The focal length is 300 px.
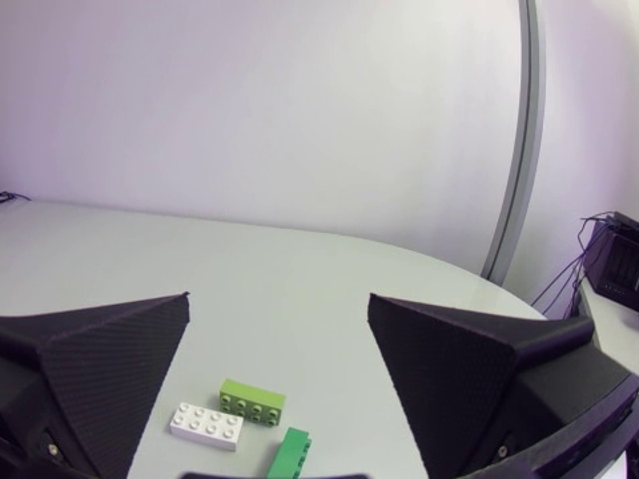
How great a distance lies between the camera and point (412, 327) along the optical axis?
0.089m

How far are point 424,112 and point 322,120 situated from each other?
11.08 inches

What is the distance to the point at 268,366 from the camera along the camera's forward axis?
33.8cm

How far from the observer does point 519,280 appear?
39.63 inches

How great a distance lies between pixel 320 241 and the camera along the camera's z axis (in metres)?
0.750

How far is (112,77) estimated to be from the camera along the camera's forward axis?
1.974 feet

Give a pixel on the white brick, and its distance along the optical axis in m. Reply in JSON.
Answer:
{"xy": [204, 425], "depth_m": 0.222}

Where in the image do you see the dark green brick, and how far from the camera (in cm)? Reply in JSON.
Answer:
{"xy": [292, 457], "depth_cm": 20.1}

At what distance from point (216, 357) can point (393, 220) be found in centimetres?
63.8

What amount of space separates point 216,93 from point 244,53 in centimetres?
12.6

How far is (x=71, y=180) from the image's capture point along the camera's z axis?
0.690 meters

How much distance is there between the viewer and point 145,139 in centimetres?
68.4

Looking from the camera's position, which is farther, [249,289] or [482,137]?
[482,137]

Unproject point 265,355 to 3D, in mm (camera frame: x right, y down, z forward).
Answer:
(-64, 145, 354)

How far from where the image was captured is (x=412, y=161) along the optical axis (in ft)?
2.575

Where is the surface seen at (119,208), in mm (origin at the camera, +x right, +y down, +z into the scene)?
(-583, -87, 745)

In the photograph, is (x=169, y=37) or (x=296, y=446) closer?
(x=296, y=446)

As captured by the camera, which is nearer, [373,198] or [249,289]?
[249,289]

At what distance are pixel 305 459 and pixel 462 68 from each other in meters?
0.931
